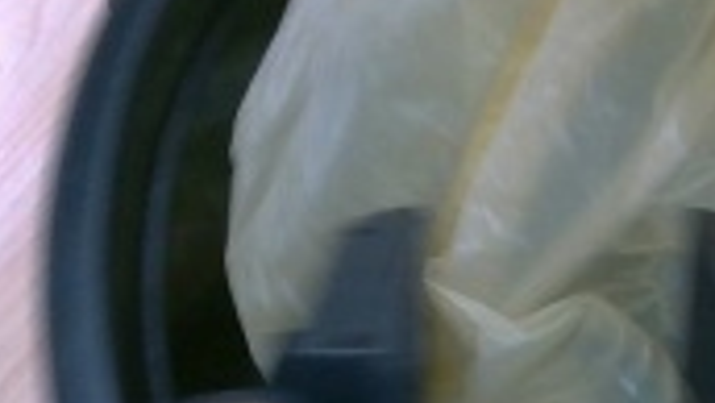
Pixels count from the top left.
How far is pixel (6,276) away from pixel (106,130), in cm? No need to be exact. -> ~33 cm
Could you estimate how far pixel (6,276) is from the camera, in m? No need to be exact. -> ~0.43 m
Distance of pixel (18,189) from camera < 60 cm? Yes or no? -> yes
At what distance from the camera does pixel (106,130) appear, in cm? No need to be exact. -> ~13 cm
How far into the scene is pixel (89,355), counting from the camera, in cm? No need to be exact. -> ~10 cm
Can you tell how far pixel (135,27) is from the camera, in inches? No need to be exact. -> ~6 in
